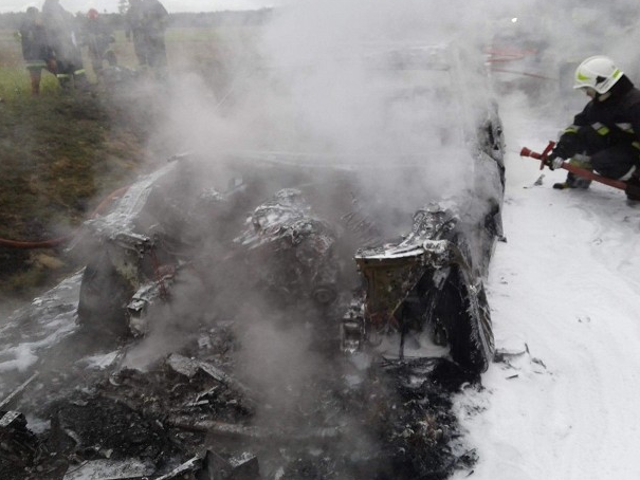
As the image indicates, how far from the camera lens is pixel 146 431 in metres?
2.94

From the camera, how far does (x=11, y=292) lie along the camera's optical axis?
490 cm

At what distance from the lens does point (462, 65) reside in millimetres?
5146

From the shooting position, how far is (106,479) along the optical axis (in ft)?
8.69

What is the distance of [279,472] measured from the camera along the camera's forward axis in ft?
8.80

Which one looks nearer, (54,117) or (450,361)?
(450,361)

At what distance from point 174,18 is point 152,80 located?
1.79m

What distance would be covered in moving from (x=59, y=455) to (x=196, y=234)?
179 centimetres

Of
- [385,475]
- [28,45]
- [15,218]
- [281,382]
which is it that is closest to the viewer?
[385,475]

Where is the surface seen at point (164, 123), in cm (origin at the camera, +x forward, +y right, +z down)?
(876, -281, -211)

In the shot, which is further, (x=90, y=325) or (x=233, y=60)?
(x=233, y=60)

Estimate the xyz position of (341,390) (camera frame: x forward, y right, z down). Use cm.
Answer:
(312, 14, 97)

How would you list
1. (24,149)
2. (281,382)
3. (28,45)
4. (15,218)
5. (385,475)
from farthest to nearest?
(28,45)
(24,149)
(15,218)
(281,382)
(385,475)

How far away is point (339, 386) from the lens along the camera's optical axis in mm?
3151

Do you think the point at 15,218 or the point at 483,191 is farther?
the point at 15,218

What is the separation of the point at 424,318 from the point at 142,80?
890 centimetres

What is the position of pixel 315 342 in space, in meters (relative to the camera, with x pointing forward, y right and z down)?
(3.39, -0.03, 0.71)

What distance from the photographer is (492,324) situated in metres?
3.68

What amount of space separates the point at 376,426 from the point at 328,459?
0.34 meters

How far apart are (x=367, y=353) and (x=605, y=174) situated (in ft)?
13.2

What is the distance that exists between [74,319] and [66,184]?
320cm

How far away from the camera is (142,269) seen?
3401mm

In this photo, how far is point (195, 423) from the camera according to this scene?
2900 mm
